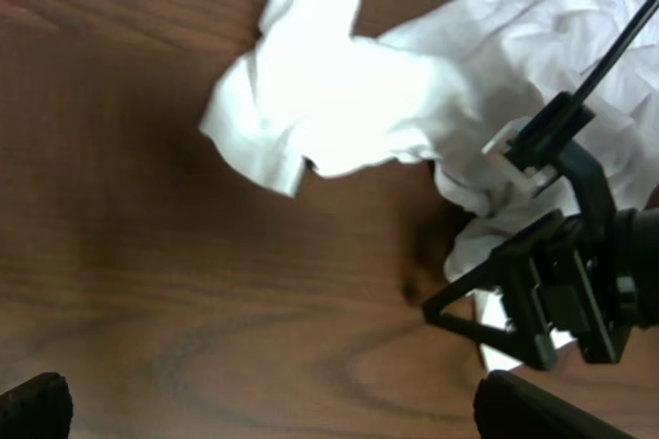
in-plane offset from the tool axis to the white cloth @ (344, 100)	right 51 mm and up 25 mm
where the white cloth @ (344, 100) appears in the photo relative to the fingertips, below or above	above
